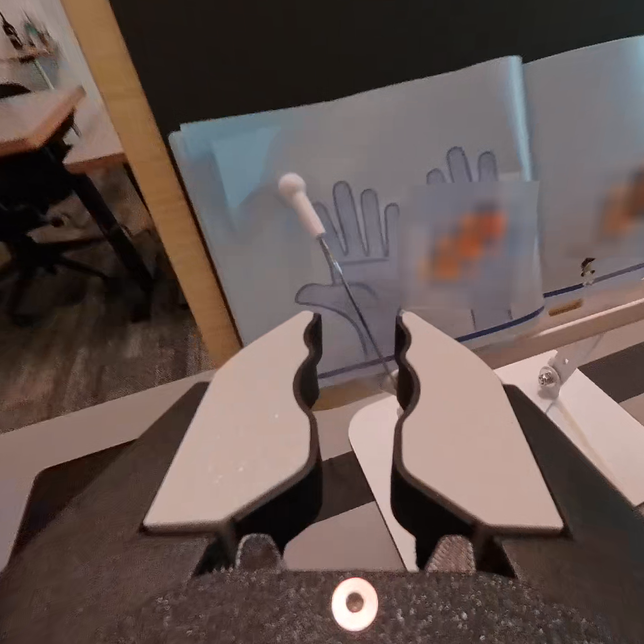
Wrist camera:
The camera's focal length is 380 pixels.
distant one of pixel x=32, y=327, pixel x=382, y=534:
Pixel x=32, y=327.
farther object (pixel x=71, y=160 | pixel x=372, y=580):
Pixel x=71, y=160.
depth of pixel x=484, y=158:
0.14 meters.
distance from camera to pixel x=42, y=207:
1.47 meters.
